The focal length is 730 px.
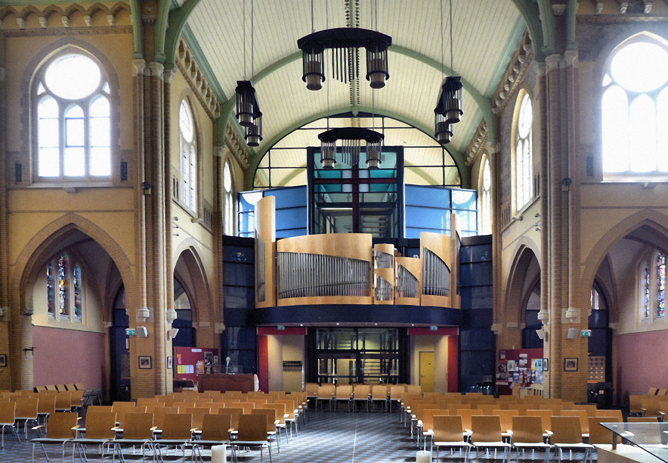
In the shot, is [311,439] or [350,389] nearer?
[311,439]

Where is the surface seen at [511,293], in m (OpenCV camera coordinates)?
(6.20, 2.15, 25.41)

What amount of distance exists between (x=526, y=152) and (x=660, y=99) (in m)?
4.31

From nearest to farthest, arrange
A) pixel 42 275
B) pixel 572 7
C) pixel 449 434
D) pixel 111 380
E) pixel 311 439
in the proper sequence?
1. pixel 449 434
2. pixel 311 439
3. pixel 572 7
4. pixel 42 275
5. pixel 111 380

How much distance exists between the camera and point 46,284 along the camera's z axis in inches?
891

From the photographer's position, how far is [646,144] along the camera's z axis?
19.1 m

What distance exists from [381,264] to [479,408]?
34.6ft

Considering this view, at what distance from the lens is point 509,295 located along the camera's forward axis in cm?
2547

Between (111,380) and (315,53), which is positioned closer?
(315,53)

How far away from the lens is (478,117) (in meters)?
28.4

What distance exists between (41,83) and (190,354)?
9.67 metres

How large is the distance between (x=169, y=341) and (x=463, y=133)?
16.4m

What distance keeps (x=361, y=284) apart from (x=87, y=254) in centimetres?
961

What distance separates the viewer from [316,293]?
24016 millimetres

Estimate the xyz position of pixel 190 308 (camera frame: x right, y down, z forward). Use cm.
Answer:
(-563, 302, 2856)

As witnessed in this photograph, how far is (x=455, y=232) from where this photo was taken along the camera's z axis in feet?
86.6

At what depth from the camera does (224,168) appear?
95.1ft

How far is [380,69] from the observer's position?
40.3 ft

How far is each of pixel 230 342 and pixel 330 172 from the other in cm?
755

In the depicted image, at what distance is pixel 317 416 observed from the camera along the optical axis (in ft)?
68.2

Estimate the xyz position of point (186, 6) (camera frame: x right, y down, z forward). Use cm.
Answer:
(-405, -618, 2002)

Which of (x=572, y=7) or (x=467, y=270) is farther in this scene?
(x=467, y=270)

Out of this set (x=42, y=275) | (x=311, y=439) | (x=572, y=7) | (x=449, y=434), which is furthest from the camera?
(x=42, y=275)
